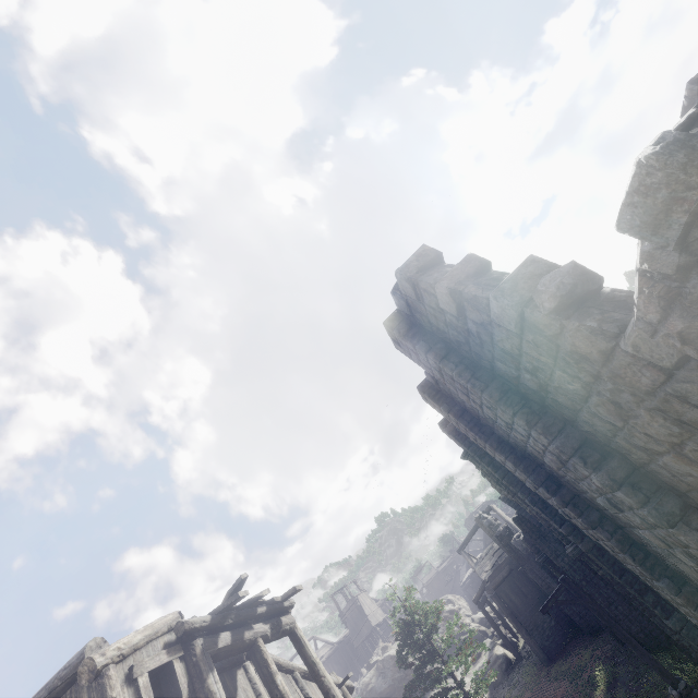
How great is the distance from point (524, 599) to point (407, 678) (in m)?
14.1

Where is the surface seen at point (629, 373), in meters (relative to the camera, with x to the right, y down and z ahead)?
(2.81, 0.25, 3.49)

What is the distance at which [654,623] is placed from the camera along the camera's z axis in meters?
12.3

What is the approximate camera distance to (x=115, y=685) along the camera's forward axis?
6293 mm

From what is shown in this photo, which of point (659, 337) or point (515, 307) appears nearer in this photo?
point (659, 337)

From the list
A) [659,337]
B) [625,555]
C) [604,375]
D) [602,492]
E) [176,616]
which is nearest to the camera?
[659,337]

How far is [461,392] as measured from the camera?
7.33 metres

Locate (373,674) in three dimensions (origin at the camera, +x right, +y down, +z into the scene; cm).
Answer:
(219, 2908, 3117)

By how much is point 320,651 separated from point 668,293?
61.8 meters

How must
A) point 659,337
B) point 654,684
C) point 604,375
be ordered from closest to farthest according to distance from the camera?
point 659,337, point 604,375, point 654,684

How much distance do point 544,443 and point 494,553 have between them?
26734 millimetres

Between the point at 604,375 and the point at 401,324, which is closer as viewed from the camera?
the point at 604,375

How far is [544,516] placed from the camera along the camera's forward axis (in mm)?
12836

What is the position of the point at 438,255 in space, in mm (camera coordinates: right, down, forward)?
(1514, -1569, 5871)

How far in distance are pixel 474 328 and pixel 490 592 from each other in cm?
2810

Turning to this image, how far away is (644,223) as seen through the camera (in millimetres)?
1778

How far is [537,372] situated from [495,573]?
2756 cm

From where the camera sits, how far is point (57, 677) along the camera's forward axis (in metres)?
6.52

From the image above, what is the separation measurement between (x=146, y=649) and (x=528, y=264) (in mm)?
10240

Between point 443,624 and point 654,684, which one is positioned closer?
point 654,684

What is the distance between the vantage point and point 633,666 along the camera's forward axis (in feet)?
50.0

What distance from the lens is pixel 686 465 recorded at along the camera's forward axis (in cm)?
399

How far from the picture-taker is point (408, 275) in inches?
231
